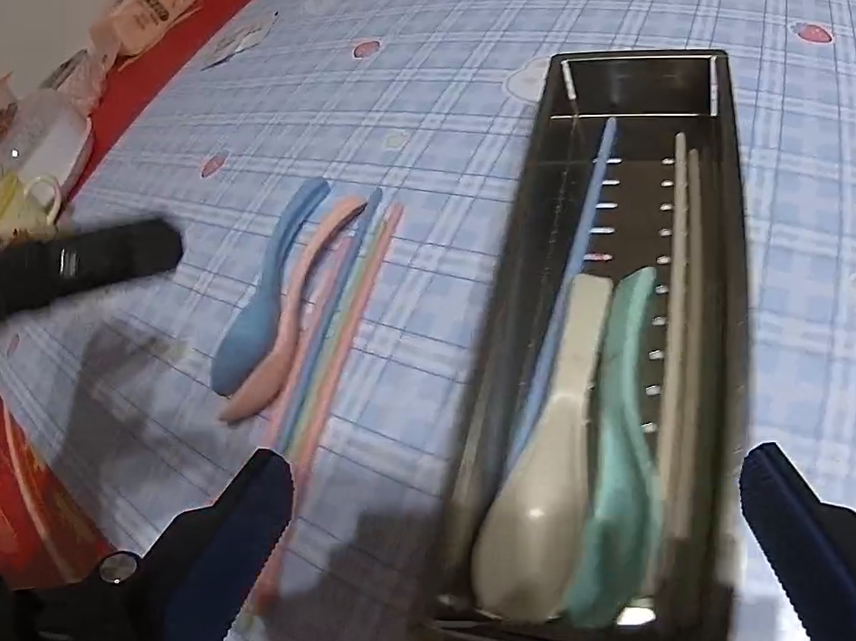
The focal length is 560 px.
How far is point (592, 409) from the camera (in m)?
0.21
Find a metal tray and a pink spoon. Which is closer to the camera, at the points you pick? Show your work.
Metal tray: at (578, 88), depth ≈ 29.8 cm
Pink spoon: at (261, 385), depth ≈ 25.4 cm
Compare the depths: 25.4 < 29.8
Closer: pink spoon
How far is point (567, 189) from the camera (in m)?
0.29
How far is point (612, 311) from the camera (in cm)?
22.5
